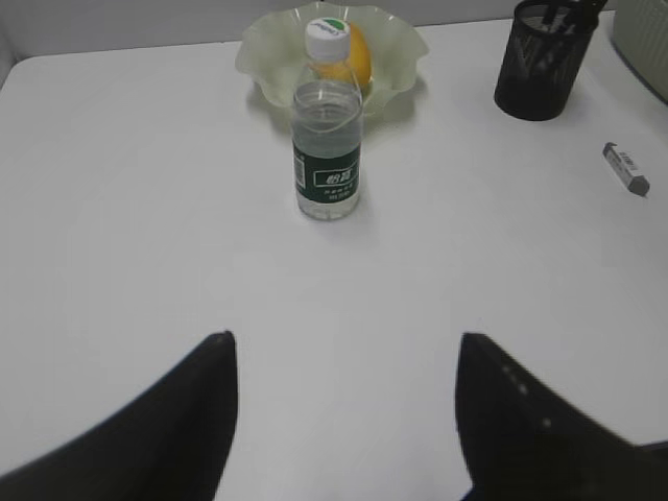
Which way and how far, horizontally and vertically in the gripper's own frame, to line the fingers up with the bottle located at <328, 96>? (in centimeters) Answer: 0.9 cm left; 2.9 cm up.
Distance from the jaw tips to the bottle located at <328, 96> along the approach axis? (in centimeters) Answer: 29.8 cm forward.
